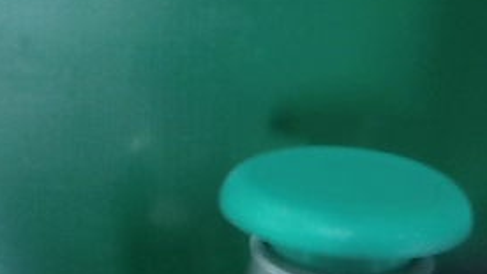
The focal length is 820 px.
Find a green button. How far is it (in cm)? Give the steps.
Position in the image: (339, 209)
Endpoints: (223, 210), (470, 210)
Apparent size = 470 - 223 = 247 px
Real size ≈ 4.0 cm
Depth = focal length * real size / apparent size = 820 * 4.0 / 247 = 13.3 cm
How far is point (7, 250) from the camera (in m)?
0.16
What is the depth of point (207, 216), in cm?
15.7
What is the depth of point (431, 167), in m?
0.15
